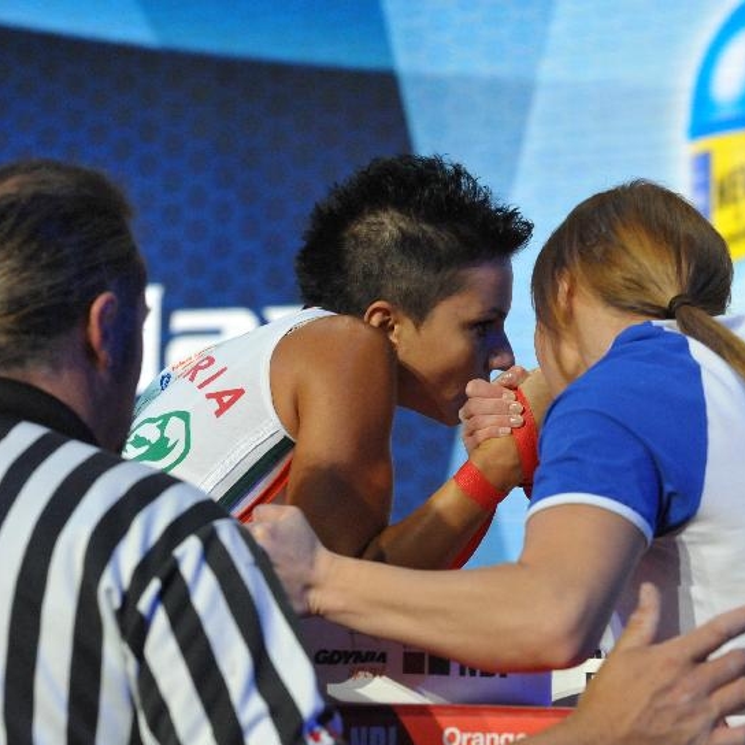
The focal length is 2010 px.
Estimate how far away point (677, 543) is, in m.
1.371
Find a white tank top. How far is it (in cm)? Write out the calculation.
Position in the image: (219, 418)
Endpoints: (189, 481), (307, 308)
Size in pixels = √((307 − 189)² + (481 − 308)²) = 209 px
Physical size ≈ 17.7 cm
Depth = focal length × physical size ÷ size in pixels = 2010 × 17.7 ÷ 209 = 170.2 cm
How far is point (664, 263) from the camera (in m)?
1.442
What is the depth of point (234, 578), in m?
1.205
